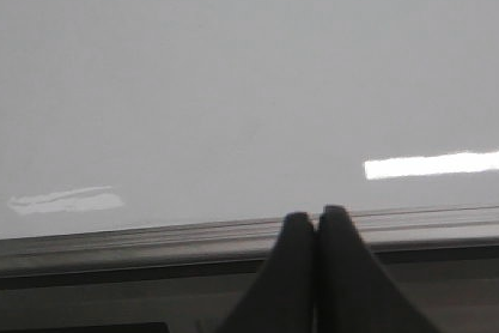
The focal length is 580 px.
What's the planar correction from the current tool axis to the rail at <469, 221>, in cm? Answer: right by 8.1 cm, then down by 9.9 cm
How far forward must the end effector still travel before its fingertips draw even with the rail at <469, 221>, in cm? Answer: 16.4 cm
